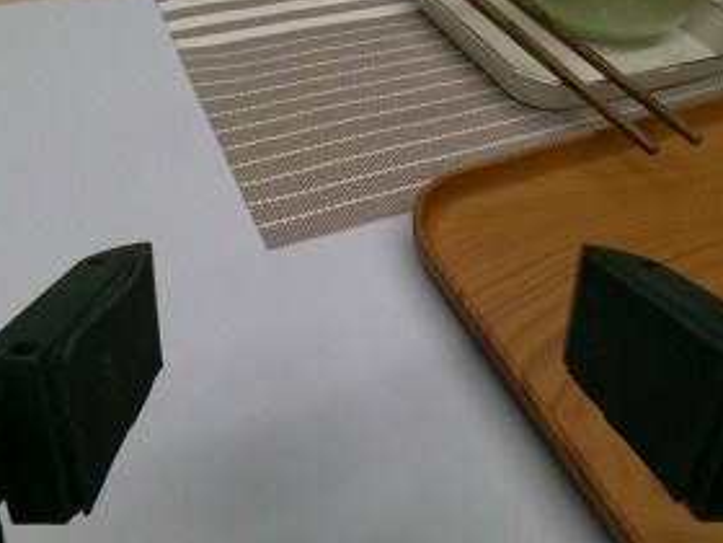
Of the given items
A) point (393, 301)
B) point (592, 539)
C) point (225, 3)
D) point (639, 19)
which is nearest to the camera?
point (592, 539)

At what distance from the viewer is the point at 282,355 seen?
17.9cm

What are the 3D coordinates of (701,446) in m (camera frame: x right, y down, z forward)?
(0.046, 0.024, 0.078)

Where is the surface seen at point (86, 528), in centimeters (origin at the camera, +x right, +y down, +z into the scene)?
(-7.1, 6.7, 13.9)

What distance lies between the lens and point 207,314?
18.6cm

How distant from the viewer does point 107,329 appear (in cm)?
8.0

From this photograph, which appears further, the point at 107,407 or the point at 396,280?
the point at 396,280

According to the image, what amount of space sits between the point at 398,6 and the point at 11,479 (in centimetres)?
33.7

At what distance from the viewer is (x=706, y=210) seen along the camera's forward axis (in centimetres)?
23.7

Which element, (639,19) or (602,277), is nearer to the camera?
(602,277)

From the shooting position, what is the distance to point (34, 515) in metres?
0.071

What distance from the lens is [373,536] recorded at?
146 millimetres

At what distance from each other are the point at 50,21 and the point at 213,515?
11.42 inches

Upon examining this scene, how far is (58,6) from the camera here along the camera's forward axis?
0.314m

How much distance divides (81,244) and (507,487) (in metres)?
0.166

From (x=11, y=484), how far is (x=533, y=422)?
0.144m

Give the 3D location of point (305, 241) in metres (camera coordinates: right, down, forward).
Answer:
(-0.021, -0.011, 0.212)

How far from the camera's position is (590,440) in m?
0.167

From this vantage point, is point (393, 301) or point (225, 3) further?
point (225, 3)

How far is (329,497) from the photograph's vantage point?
15.1 centimetres

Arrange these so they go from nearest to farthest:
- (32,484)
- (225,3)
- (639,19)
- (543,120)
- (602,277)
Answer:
1. (32,484)
2. (602,277)
3. (543,120)
4. (639,19)
5. (225,3)

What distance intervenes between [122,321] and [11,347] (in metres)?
0.020

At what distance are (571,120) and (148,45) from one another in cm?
22.1
